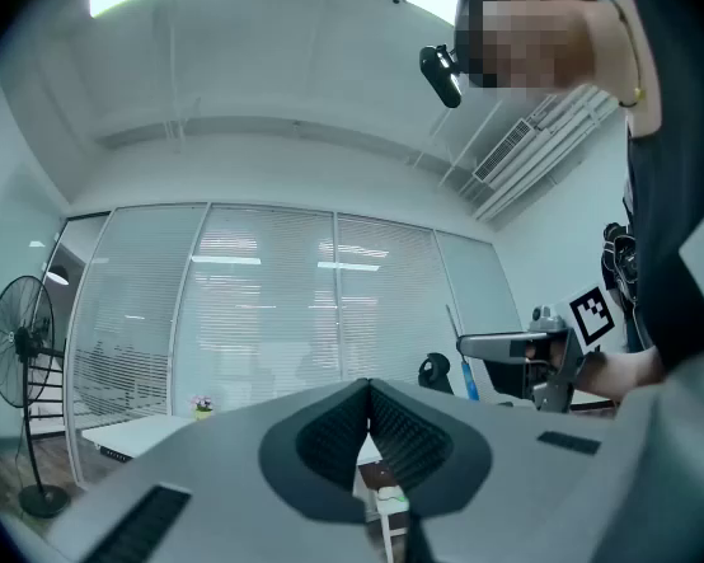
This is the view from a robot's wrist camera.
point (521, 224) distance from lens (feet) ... 6
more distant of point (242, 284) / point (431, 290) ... point (431, 290)
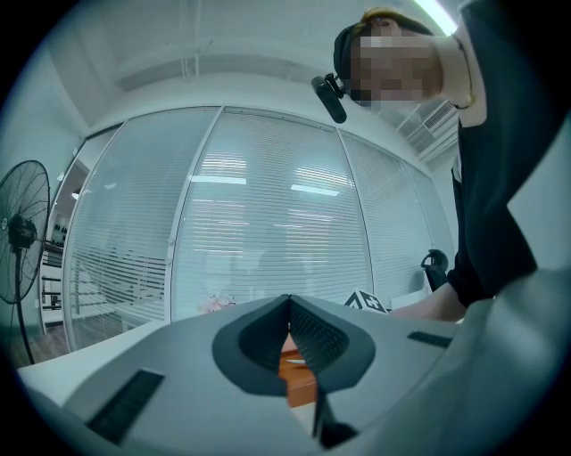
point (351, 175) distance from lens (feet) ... 3
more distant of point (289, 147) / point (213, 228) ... point (289, 147)
